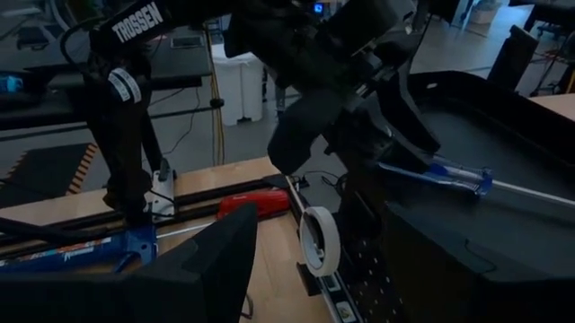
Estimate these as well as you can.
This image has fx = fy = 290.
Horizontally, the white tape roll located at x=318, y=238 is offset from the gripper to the right.
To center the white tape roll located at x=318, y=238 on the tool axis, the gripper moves 0.030 metres right and 0.190 metres down.
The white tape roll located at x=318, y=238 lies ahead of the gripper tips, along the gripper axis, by 0.252 metres.
